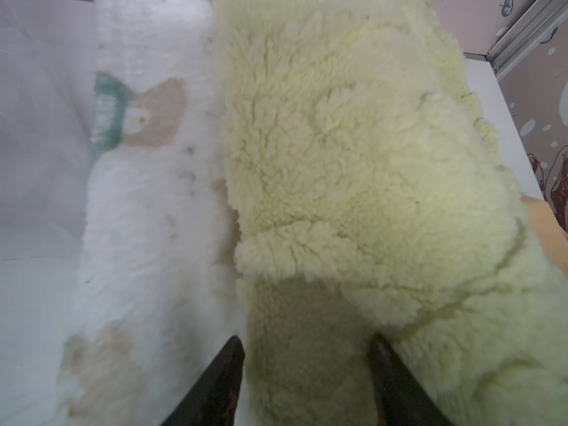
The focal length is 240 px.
**Of the spot at pixel (438,392) and the spot at pixel (32,332), which sits deeper in the scene? Answer in a sentence.**
Given the spot at pixel (438,392) and the spot at pixel (32,332), the farther one from the lens is the spot at pixel (32,332).

**What is the distance between the camera and the spot at pixel (554,73)? A rough figure will do. Answer in a sentence.**
The depth of the spot at pixel (554,73) is 364 mm.

**How far away from the viewer does the spot at pixel (383,195) sit? A rough figure will do. Answer in a sentence.**
The photo places the spot at pixel (383,195) at a depth of 83 mm.

**What's the distance to the spot at pixel (520,67) from the camera position? A rough figure will do. Answer in a sentence.**
In this image, the depth of the spot at pixel (520,67) is roughly 417 mm.

**Please tell me the depth of the spot at pixel (271,259) as seen from the camera. A rough figure will do. Answer in a sentence.**
The distance between the lens and the spot at pixel (271,259) is 87 mm.

